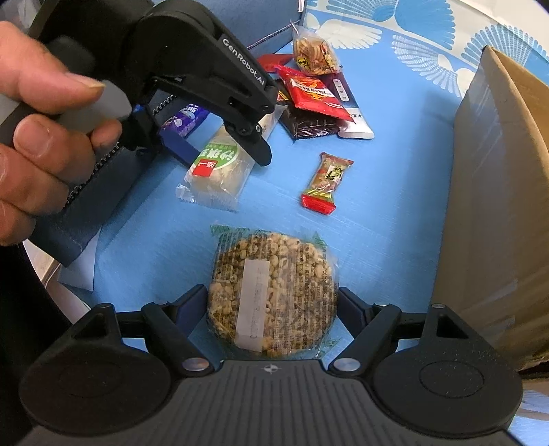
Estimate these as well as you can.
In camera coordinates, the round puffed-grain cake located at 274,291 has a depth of 0.12 m.
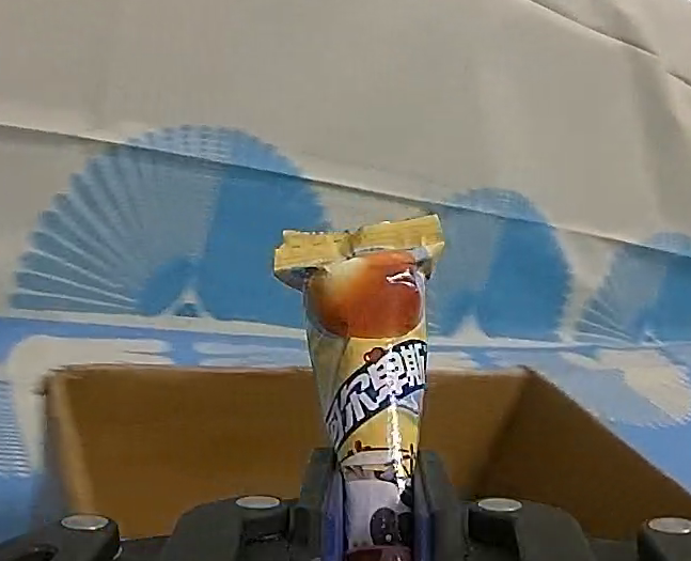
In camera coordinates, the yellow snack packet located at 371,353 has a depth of 0.15 m.
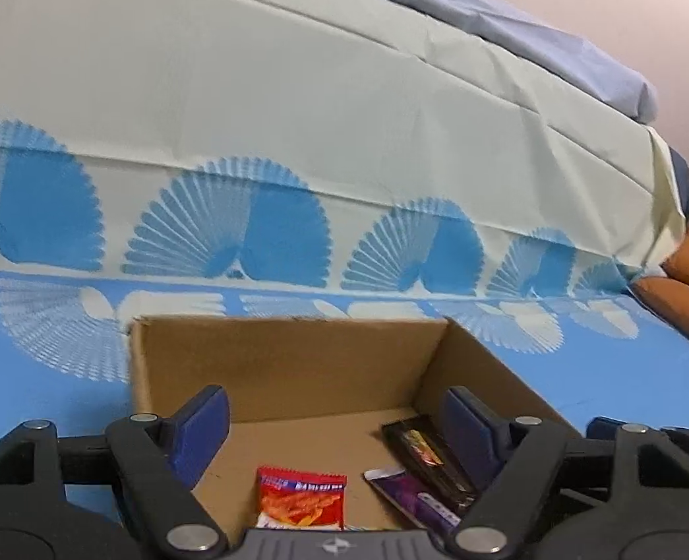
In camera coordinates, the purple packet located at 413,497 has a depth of 0.34 m.
